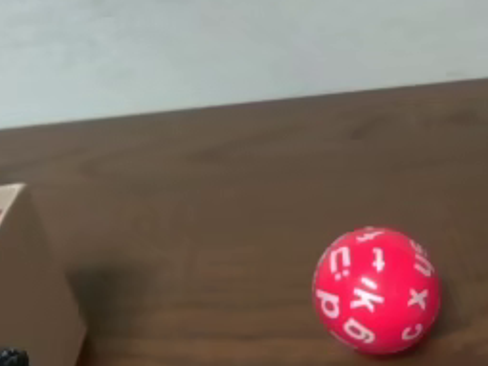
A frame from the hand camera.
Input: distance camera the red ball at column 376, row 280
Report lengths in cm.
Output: Approx. 28.4 cm.
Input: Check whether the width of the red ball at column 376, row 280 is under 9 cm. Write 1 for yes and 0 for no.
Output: 1
